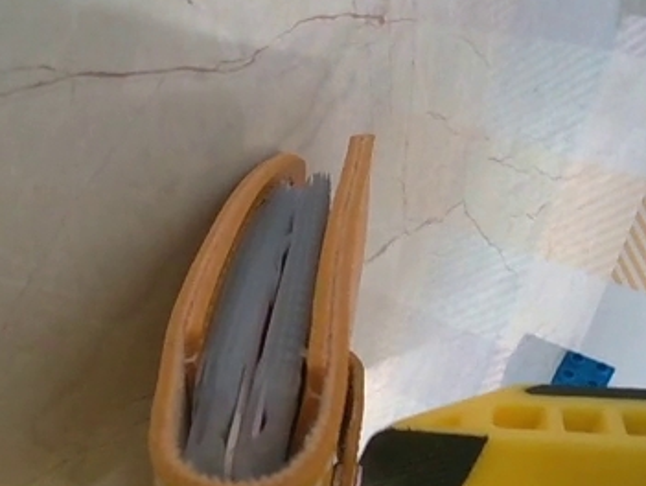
d(the card holder near (256, 345), the surface at (91, 183)): 1.1 inches
camera range to the card holder near (256, 345): 2.9 inches
depth gap the surface at (488, 142) vs the surface at (91, 183): 4.8 inches
